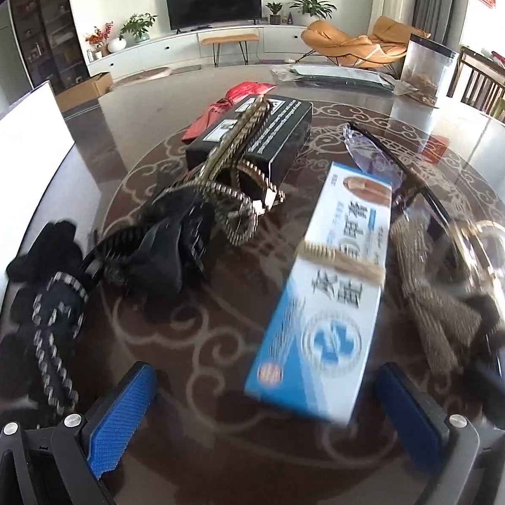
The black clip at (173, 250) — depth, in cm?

It's about 10.8 centimeters away.

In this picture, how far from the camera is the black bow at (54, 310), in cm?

The depth is 9.5 centimeters.

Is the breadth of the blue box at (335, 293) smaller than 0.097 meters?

Yes

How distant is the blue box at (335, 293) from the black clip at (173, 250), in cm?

It comes to 7.1 centimeters.

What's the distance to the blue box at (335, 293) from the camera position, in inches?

Close to 4.1 inches.

